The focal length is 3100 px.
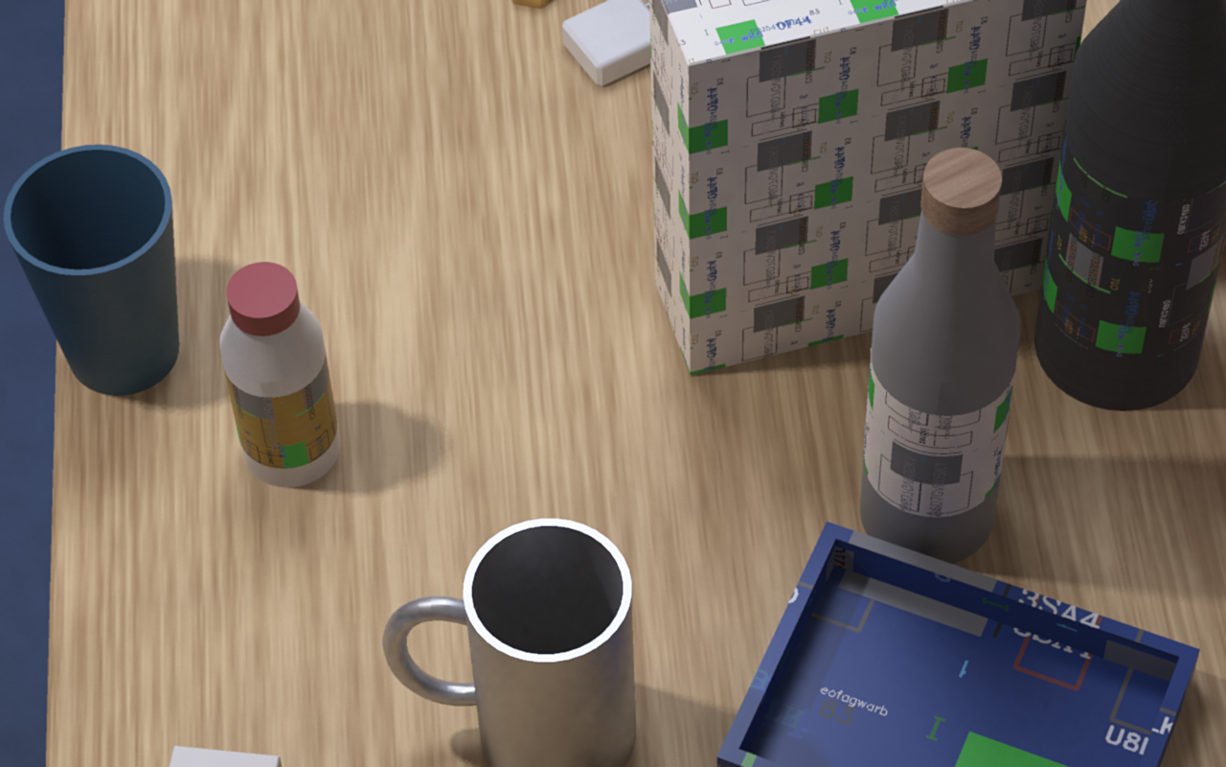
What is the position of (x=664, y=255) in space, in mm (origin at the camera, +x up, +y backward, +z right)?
(58, -1414, 23)

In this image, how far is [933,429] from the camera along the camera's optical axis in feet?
4.187

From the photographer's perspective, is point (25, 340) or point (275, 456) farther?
point (25, 340)

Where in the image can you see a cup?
(96, 229)

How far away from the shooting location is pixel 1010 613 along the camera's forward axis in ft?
4.364

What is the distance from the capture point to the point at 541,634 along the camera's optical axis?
51.53 inches

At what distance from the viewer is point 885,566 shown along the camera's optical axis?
4.403ft

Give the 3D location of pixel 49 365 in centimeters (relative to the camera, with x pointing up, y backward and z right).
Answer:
(1.3, -226.1, -41.1)

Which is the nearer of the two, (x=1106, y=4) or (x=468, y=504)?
(x=468, y=504)

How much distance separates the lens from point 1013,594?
1.322 m

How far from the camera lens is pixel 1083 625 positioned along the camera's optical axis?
1.314 m

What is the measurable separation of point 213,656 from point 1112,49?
1.513 feet

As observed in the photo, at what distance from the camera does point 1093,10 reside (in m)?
1.551

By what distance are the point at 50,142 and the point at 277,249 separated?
0.961 meters

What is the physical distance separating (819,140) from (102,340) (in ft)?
1.093

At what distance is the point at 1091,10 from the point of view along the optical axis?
1551 mm

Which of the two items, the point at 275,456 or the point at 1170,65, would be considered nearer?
the point at 1170,65

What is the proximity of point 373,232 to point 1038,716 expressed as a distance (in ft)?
1.311
